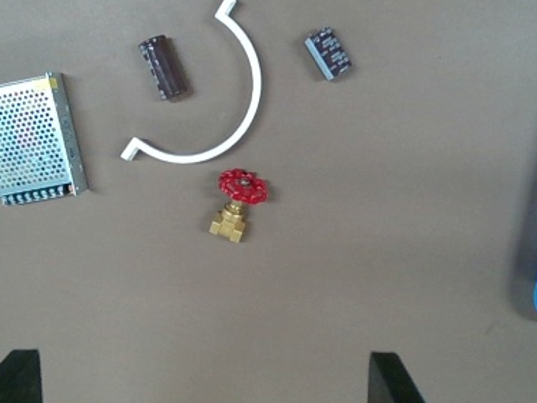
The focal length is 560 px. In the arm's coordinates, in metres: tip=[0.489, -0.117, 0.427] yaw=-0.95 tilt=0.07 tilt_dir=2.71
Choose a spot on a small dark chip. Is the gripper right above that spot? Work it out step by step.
Small dark chip: at (325, 48)
Where the gripper would land: (255, 182)
Offset right in the image ≈ 0.072 m
Offset up in the image ≈ 0.133 m
Image right, in the arm's axes = (cos(yaw), sin(yaw)) = (cos(-0.95), sin(-0.95)) = (0.582, -0.813)
Image up, in the arm's axes = (-sin(yaw), cos(yaw)) = (0.813, 0.582)
Move = offset right · image right + offset up · image up = 0.072 · (0.582, -0.813) + 0.133 · (0.813, 0.582) = (0.150, 0.019) m
New position = tip + move = (0.489, -0.117) + (0.150, 0.019) = (0.639, -0.098) m
Length of the move = √(0.150² + 0.019²) = 0.151 m
Lined up (within 0.02 m)? 0.151 ≥ 0.02, so no
